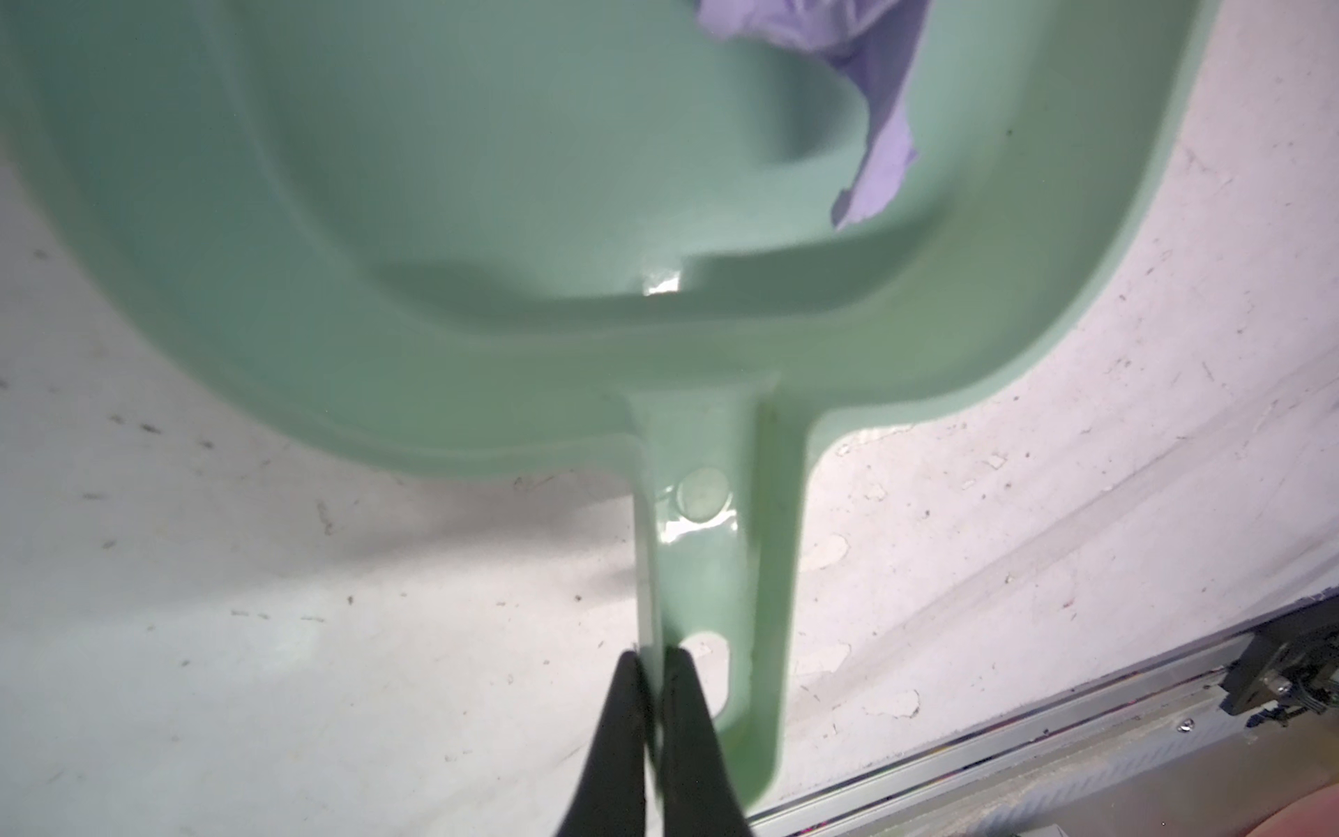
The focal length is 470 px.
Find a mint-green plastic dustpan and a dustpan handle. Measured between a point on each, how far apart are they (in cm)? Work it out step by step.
Mint-green plastic dustpan: at (467, 231), depth ≈ 7.5 cm
Dustpan handle: at (718, 498), depth ≈ 8.3 cm
Difference across the image ≈ 5.8 cm
Depth difference = 8.3 − 7.5 = 0.8 cm
Straight-line distance = √(difference across the image² + depth difference²) = √(5.8² + 0.8²) = 5.9 cm
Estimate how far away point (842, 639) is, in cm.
15.7
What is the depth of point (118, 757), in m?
0.107
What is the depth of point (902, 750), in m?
0.205
